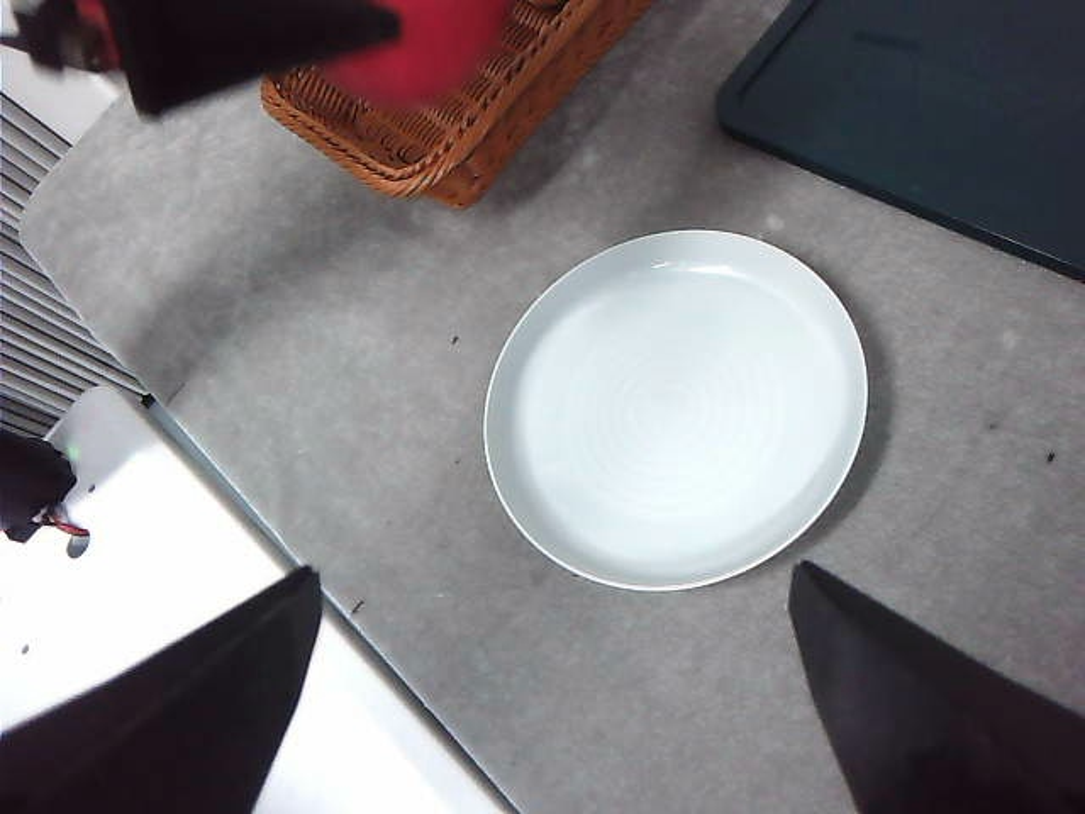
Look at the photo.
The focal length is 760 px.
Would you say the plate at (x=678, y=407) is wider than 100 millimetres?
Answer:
Yes
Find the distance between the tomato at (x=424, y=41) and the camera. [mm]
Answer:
264
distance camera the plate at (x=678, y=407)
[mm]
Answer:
376
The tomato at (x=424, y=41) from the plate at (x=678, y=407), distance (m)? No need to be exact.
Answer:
0.20
